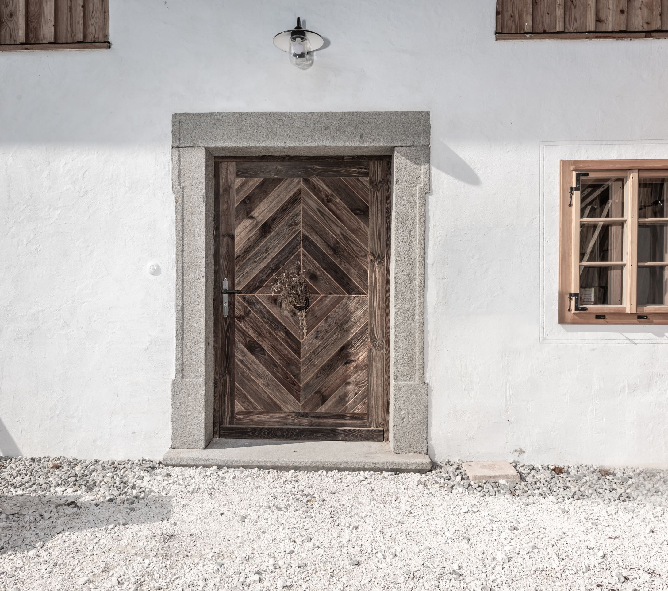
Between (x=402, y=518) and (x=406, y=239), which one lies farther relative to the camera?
(x=406, y=239)

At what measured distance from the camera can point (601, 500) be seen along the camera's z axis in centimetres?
289

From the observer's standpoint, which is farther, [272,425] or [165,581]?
[272,425]

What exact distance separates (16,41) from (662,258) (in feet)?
16.7

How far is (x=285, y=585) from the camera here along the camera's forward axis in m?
2.08

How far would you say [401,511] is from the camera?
2.73 m

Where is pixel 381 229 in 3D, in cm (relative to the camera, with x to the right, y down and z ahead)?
(38, -52, 358)

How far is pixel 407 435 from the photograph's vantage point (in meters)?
3.34

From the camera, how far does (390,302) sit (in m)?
3.49

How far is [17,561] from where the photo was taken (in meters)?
2.24

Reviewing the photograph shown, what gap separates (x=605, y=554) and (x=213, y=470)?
2420mm

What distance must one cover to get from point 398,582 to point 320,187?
2674 millimetres

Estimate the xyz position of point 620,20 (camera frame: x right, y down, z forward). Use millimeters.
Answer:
(2069, -1988, 3275)

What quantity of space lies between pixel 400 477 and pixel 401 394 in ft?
1.89

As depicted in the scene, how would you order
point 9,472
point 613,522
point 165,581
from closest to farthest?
point 165,581
point 613,522
point 9,472

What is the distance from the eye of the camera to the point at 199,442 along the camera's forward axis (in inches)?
134

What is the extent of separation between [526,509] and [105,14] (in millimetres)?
4507

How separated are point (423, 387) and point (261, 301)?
1434mm

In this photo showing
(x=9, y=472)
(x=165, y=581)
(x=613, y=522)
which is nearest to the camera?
(x=165, y=581)

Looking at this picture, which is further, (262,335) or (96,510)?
(262,335)

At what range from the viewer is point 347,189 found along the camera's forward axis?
3.58 meters

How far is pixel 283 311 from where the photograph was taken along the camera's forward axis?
3639 millimetres

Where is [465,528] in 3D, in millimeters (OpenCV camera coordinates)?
(743, 1320, 2564)
